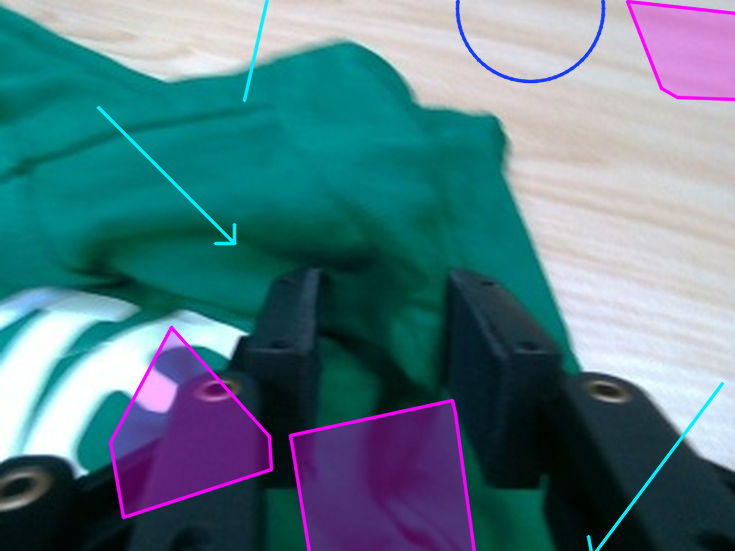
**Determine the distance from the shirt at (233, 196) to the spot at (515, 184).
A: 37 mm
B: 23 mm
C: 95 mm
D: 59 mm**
C

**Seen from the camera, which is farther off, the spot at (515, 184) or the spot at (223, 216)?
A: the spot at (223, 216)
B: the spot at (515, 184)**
B

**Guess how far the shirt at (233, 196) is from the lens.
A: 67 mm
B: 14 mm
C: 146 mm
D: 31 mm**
C

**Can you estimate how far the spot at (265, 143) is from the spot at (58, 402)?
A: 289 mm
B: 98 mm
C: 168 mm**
B

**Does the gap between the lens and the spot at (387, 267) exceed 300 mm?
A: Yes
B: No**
B

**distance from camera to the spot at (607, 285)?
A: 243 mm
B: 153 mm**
B

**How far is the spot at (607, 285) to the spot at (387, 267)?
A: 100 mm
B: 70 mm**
B

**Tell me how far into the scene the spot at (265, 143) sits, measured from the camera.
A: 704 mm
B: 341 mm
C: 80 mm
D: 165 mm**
D

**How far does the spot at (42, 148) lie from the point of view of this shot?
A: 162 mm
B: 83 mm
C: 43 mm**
A

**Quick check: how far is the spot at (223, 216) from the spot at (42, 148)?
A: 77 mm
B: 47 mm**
A

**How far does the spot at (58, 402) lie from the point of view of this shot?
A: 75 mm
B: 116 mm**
B

